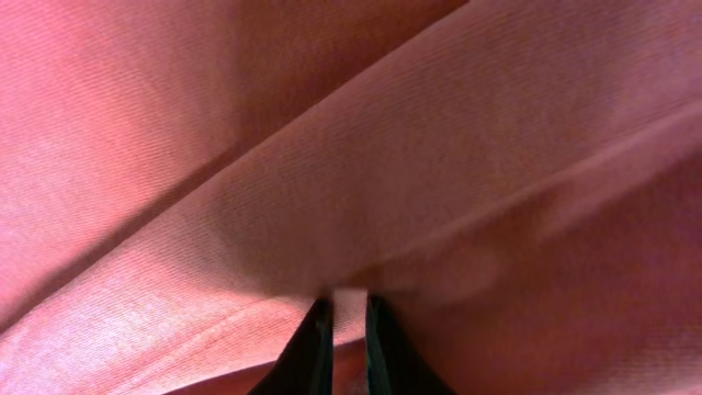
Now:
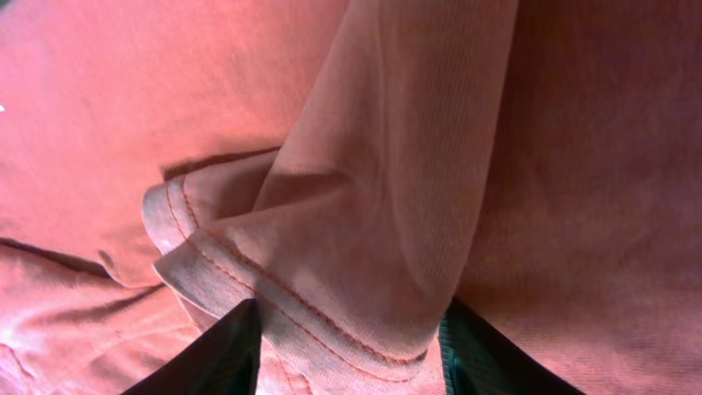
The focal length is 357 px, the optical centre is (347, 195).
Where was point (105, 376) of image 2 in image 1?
out of view
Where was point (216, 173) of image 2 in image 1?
out of view
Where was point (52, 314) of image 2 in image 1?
out of view
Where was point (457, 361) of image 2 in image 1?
on the gripper
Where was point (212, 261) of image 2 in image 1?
out of view
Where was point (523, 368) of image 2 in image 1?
on the gripper
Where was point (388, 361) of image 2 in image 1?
out of view
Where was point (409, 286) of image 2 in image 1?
out of view
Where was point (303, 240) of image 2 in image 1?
out of view
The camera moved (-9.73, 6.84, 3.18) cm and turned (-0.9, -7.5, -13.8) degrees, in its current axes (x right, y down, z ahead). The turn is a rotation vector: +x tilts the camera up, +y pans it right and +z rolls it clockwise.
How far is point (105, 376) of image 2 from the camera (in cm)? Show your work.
In image 1: out of view, so can't triangulate
Depth by eye ≈ 20.0 cm
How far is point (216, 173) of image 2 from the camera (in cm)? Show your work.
In image 1: out of view, so can't triangulate
Depth by eye ≈ 13.0 cm
